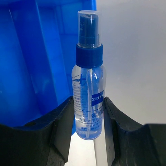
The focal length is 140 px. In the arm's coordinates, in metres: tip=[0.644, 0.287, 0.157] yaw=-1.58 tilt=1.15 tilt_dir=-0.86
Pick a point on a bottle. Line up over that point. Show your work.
Bottle: at (88, 79)
Going straight down, the gripper lands at: (24, 85)
Error right in the image ≈ -0.026 m (as if seen from straight overhead; perspective puts the point's pixel right of the landing spot)
Error up in the image ≈ 0.029 m
Image right, in the arm's axes = (cos(yaw), sin(yaw)) = (cos(-1.58), sin(-1.58)) = (-0.009, -1.000)
Image up, in the arm's axes = (-sin(yaw), cos(yaw)) = (1.000, -0.009)
Move = error right × image right + error up × image up = -0.026 × (-0.009, -1.000) + 0.029 × (1.000, -0.009) = (0.029, 0.026) m
New position = tip + move = (0.644, 0.287) + (0.029, 0.026) = (0.673, 0.313) m
Length of the move = √(0.029² + 0.026²) = 0.039 m
Lined up before moving (within 0.02 m)? 0.039 ≥ 0.02, so no
